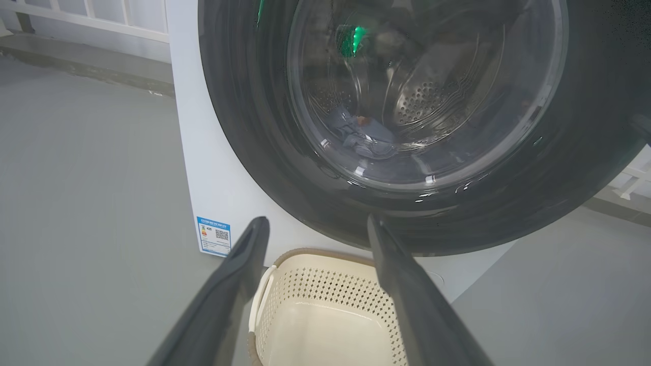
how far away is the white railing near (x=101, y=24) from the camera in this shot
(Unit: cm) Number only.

99.3

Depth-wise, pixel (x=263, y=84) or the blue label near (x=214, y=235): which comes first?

pixel (x=263, y=84)

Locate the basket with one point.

(x=326, y=284)

